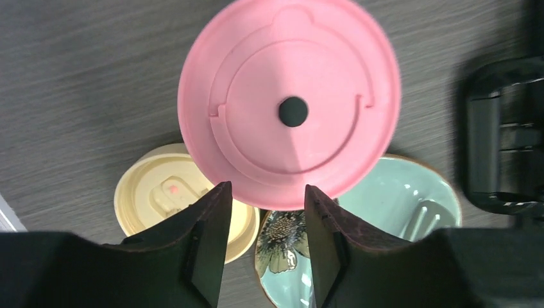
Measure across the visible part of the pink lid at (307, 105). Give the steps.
Actual size ≈ 12.3 cm
Edges: (178, 105), (399, 105)
Size in the image = 399 − 178 = 221 px
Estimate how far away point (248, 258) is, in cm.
27.8
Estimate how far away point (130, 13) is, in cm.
19.3
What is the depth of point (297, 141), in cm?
15.8
